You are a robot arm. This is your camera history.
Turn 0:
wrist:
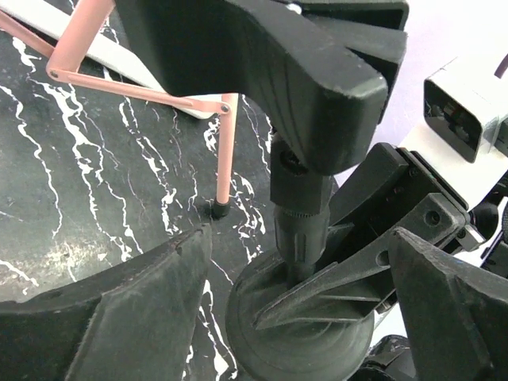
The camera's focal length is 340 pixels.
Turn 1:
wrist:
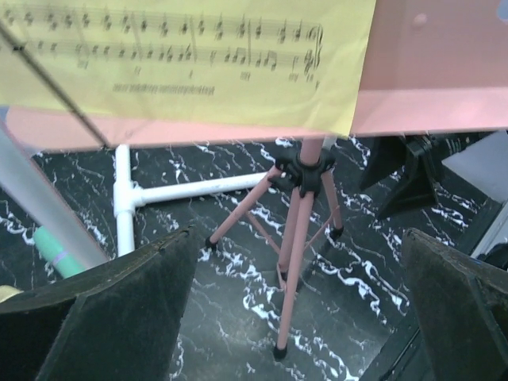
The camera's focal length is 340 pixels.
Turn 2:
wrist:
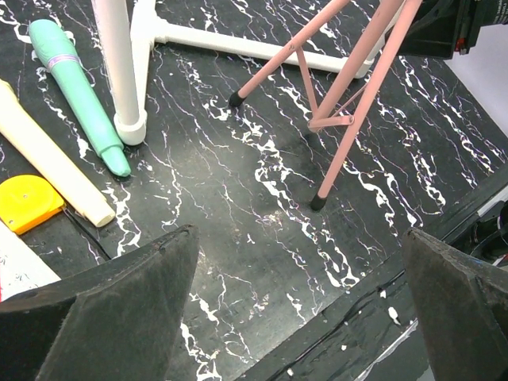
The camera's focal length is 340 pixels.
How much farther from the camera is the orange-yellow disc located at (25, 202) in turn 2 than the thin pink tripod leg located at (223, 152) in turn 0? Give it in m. 0.055 m
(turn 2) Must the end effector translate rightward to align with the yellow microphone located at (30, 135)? No
